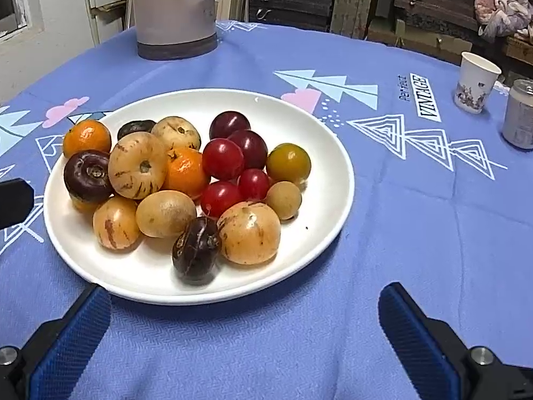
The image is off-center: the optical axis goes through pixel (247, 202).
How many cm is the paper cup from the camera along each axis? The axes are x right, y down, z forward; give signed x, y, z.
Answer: (35.6, -18.3, 37.7)
